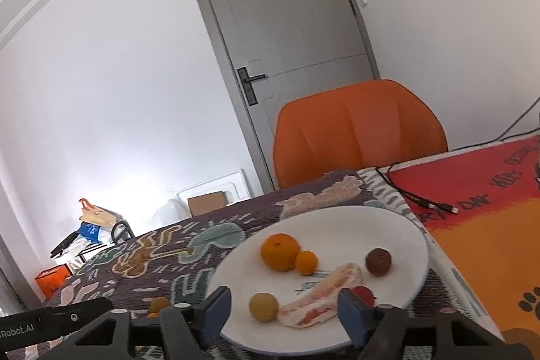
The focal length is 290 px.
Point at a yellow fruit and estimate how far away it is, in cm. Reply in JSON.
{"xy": [264, 305], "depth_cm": 25.1}
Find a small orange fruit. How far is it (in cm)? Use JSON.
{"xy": [281, 249], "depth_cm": 30.5}
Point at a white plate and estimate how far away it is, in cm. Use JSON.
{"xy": [342, 235], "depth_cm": 32.1}
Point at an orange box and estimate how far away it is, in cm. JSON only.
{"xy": [50, 281], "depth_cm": 193.3}
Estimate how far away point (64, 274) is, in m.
1.898
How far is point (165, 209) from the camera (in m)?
1.691
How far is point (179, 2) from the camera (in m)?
1.310
